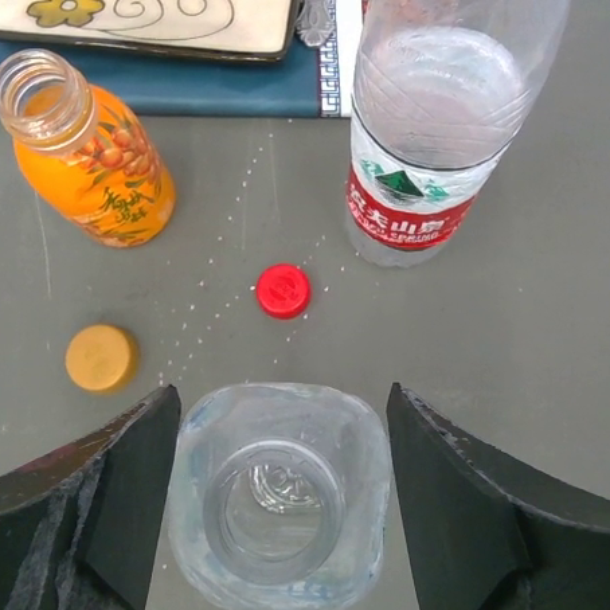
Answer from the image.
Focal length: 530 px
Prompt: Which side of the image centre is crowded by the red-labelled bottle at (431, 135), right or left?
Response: right

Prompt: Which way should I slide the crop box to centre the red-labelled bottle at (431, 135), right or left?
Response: right

